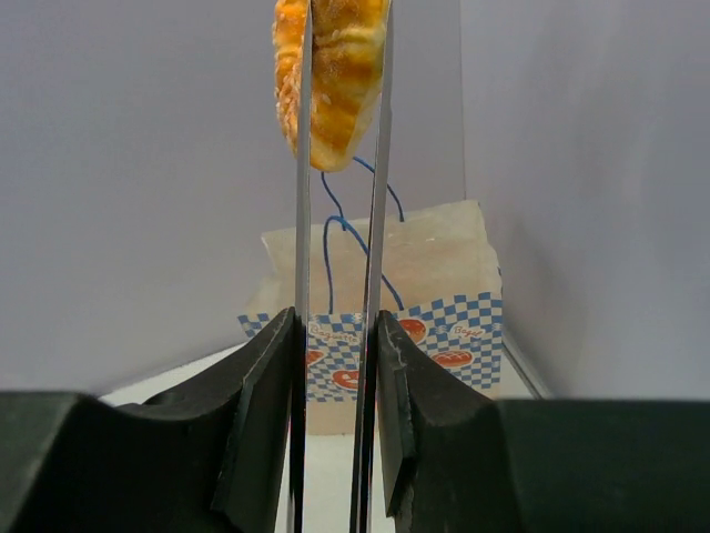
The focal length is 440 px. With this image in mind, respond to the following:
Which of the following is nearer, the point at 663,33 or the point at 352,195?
the point at 663,33

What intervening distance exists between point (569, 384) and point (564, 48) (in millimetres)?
428

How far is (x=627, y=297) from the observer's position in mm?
436

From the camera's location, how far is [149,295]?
692 millimetres

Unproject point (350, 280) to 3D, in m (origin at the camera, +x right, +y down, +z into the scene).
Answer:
(-0.008, 0.010, 0.622)

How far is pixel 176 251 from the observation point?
2.155ft

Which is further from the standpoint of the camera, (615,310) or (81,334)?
(81,334)

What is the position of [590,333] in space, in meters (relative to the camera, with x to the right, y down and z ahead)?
(0.282, 0.073, 0.517)

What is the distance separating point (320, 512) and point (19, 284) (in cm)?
52.8

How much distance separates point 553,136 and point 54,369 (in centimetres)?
82.9

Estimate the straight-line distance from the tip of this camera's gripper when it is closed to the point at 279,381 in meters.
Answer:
0.049

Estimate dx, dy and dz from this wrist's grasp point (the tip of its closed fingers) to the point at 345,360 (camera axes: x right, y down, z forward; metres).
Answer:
(-0.005, 0.081, 0.340)

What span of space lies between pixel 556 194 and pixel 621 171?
0.337 ft

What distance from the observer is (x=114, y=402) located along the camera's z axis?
30.53 inches

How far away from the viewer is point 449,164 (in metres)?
0.694

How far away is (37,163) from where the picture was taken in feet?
1.700

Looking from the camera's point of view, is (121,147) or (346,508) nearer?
(121,147)

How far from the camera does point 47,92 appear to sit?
479mm

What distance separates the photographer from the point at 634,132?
36.4 cm

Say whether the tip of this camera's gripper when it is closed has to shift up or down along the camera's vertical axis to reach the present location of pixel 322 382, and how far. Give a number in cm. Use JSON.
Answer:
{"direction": "down", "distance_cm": 11.9}

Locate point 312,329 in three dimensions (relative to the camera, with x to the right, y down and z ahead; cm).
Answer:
(-4.6, 5.9, 46.1)

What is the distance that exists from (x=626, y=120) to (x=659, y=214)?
0.086 meters

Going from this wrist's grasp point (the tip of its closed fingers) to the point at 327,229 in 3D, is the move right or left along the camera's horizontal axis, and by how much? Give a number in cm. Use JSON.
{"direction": "left", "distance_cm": 2.9}

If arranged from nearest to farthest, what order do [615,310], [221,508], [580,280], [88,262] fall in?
[221,508] < [615,310] < [580,280] < [88,262]

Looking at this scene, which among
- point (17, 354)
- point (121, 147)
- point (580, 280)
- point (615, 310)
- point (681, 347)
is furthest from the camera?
point (17, 354)

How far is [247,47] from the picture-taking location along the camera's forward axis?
0.513 metres

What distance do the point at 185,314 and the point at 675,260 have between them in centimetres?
68.1
